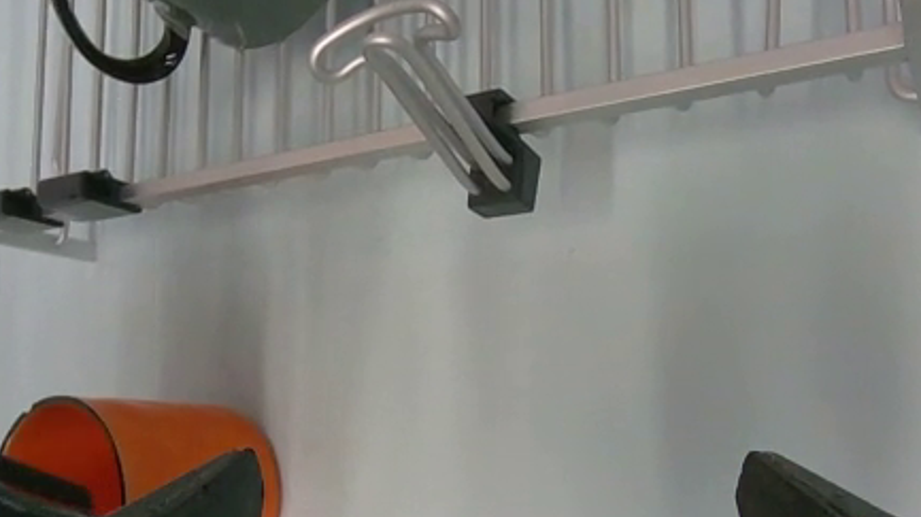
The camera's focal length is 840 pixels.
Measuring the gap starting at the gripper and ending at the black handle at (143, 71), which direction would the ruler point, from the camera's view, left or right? left
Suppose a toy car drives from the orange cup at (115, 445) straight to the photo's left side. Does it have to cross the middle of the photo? no
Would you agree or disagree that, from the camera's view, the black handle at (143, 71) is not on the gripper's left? disagree
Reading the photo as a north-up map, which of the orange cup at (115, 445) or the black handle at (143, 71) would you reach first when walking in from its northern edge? the black handle
